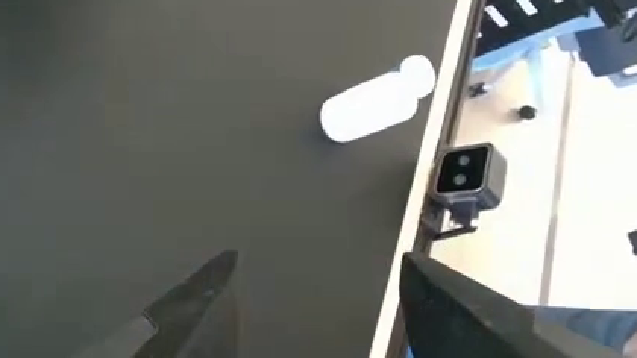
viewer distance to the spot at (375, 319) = 35.2 cm
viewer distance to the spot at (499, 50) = 80.6 cm
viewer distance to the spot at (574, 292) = 202.5 cm
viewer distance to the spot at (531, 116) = 218.6 cm
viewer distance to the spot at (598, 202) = 223.1 cm
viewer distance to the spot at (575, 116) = 238.0 cm
